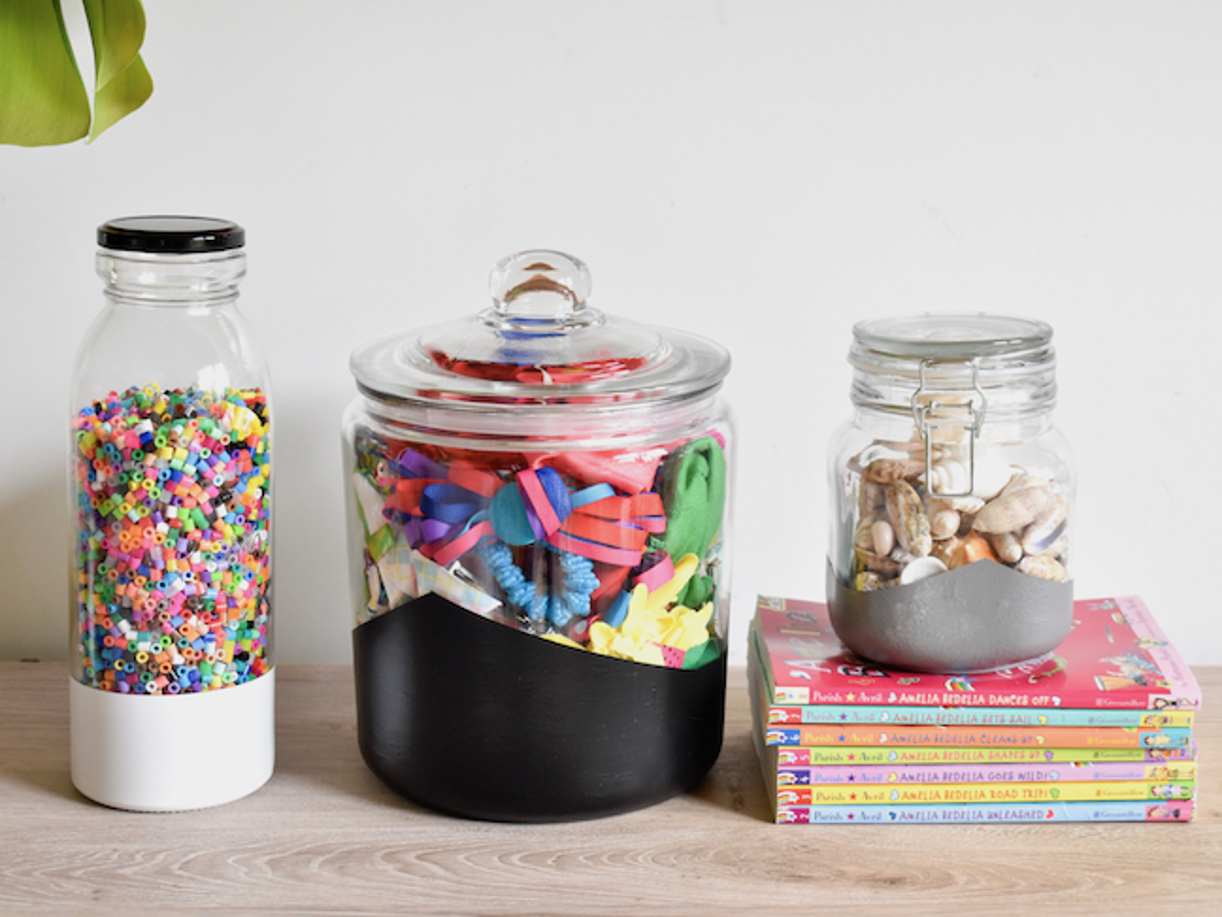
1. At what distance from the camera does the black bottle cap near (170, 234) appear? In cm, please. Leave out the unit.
82.3
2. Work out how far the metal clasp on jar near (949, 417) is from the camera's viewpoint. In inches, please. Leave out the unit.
34.2
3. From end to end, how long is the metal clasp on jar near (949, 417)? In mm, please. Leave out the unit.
62
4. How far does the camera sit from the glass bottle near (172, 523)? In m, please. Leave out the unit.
0.847
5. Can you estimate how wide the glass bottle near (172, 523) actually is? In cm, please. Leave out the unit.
8.8
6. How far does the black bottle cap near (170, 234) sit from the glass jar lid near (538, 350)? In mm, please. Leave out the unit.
169
